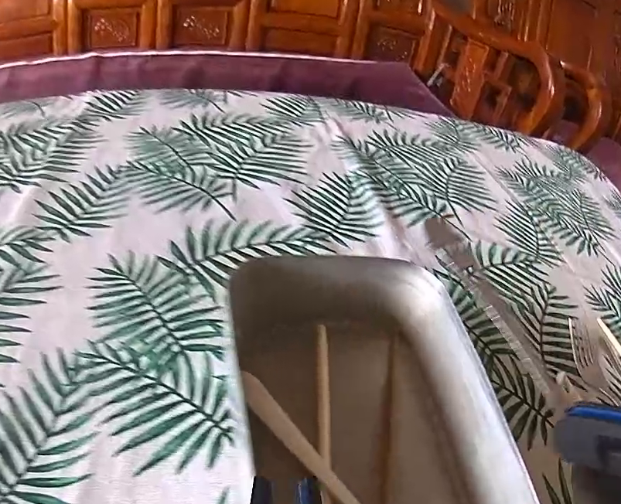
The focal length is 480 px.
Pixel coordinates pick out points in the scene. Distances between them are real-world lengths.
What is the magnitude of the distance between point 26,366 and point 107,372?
0.164 ft

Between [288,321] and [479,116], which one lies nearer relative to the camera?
[288,321]

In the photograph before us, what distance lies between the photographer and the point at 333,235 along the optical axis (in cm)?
37.2

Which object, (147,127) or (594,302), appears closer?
(594,302)

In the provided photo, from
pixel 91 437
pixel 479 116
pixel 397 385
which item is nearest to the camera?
pixel 91 437

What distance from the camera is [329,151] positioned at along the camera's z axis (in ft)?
1.59

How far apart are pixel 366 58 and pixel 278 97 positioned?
0.74 metres

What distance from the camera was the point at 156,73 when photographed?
90.5cm

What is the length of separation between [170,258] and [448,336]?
0.619 feet

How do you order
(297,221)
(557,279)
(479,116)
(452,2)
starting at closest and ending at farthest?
(297,221) < (557,279) < (479,116) < (452,2)

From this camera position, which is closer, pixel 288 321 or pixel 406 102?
pixel 288 321

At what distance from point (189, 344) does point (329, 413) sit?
9.0cm

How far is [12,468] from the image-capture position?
7.22 inches

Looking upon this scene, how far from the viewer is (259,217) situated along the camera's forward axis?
0.37m

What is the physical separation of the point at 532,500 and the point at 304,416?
124 mm

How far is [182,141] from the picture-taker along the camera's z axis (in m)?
0.45

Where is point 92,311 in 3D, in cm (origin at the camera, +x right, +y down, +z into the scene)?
(-13.4, 3.2, 27.0)

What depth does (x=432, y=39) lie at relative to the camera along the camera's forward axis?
45.60 inches

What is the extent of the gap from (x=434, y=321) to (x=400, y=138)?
0.34m

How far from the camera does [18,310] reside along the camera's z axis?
26.0 cm

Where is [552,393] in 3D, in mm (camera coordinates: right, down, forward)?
(171, 90, 292)

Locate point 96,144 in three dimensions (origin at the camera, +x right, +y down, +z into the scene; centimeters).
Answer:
(-20.4, -11.5, 42.9)

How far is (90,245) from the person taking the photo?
0.32 meters
